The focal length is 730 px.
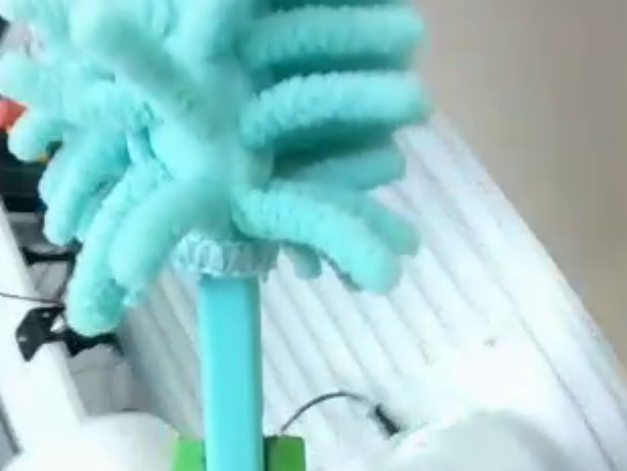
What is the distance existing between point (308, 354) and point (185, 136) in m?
0.59

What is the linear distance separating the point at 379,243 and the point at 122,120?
0.04m

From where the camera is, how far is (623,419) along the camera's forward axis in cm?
48.6

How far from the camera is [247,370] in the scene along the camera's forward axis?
0.359 feet

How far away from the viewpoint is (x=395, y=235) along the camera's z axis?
0.10m

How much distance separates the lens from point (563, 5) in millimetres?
398

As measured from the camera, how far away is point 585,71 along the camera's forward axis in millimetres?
391

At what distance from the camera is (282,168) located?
10.2 cm

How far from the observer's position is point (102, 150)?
0.10 meters

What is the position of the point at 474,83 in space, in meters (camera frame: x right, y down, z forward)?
(0.099, -0.093, 0.434)

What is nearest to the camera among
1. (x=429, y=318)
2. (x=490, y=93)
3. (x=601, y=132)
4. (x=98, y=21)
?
(x=98, y=21)

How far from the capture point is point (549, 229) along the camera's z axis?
0.40 m

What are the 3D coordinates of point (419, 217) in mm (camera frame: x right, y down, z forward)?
(89, -16, 609)

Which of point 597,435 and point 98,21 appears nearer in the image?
point 98,21

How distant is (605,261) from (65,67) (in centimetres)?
34.9

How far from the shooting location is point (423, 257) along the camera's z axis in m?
0.60

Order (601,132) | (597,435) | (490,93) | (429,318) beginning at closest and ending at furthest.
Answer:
(601,132), (490,93), (597,435), (429,318)

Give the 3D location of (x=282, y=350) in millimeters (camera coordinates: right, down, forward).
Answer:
(-29, 110, 690)

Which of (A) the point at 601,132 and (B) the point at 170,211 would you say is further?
(A) the point at 601,132

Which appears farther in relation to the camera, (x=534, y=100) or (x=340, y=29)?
(x=534, y=100)

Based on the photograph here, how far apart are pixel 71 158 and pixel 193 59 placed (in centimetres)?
2.6

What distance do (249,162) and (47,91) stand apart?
31 mm

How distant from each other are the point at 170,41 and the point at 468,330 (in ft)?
1.68
